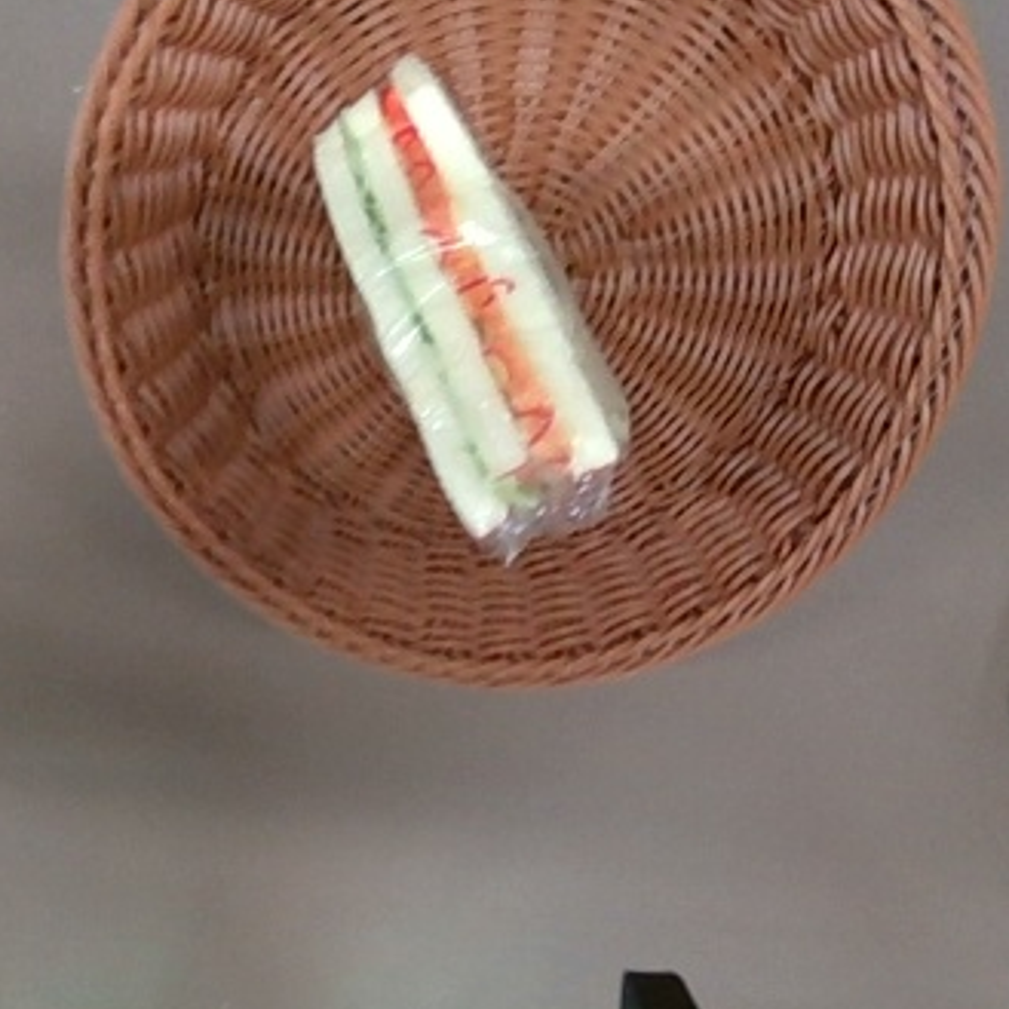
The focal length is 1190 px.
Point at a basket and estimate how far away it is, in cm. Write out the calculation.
Pixel: (703, 53)
Edges: (69, 269), (989, 269)
Span in the image = 989 - 69 = 920 px
Physical span ≈ 28.8 cm
Depth = focal length * physical span / span in the image = 1190 * 28.8 / 920 = 37.3 cm
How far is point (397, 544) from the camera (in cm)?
46.8
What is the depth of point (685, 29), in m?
0.37
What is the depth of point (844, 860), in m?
0.54
